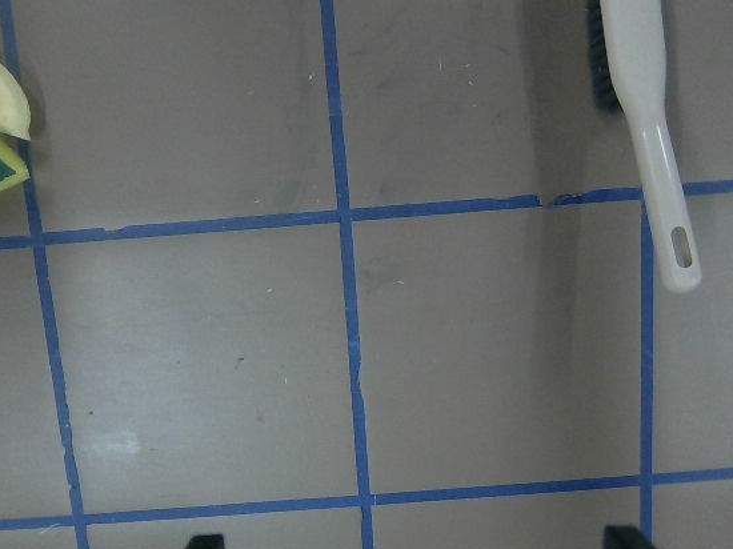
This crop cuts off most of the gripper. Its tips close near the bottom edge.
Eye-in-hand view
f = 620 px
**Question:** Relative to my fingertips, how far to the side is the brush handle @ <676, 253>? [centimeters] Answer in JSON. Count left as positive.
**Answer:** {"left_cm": -19.2}

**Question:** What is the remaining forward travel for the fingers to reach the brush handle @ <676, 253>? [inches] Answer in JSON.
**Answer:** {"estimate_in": 10.2}

